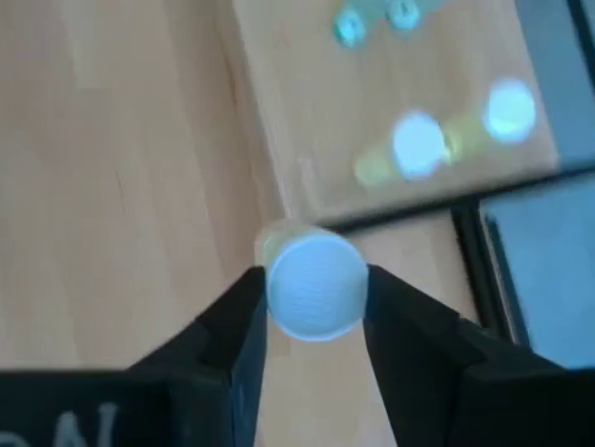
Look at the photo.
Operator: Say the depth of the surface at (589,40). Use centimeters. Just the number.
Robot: 159.6
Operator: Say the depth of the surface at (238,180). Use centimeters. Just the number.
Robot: 38.7
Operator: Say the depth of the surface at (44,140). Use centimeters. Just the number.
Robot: 34.9
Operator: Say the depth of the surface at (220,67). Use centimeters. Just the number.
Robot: 39.2
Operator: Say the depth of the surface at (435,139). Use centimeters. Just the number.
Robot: 19.8
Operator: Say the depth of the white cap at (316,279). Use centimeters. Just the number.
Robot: 9.9
